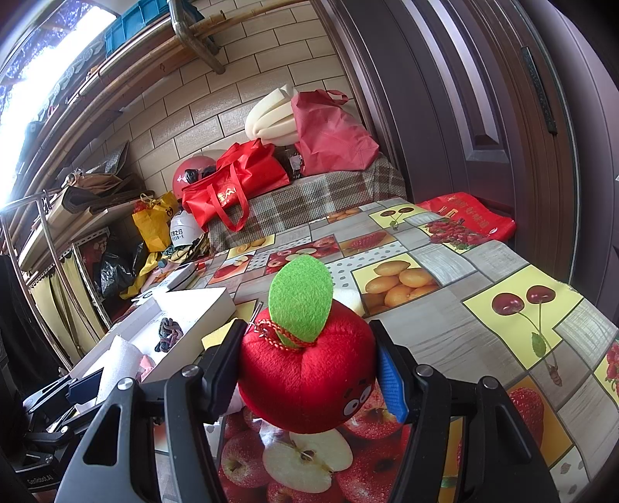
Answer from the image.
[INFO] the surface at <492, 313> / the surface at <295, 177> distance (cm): 84.3
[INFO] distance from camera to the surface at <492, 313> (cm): 18.2
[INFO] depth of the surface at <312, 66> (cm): 87.0
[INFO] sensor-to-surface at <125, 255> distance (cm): 96.2
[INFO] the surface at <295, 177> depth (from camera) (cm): 89.5
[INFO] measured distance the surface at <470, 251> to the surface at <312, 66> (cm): 111.8
